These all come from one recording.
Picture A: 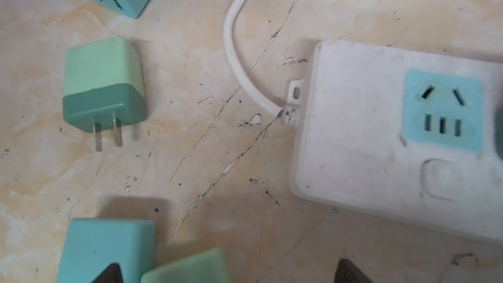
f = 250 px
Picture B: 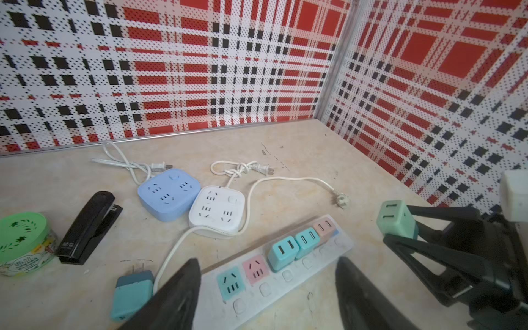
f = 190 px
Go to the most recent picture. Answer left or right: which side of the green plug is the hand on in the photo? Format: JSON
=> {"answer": "left"}
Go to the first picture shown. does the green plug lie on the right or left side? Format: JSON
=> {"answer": "left"}
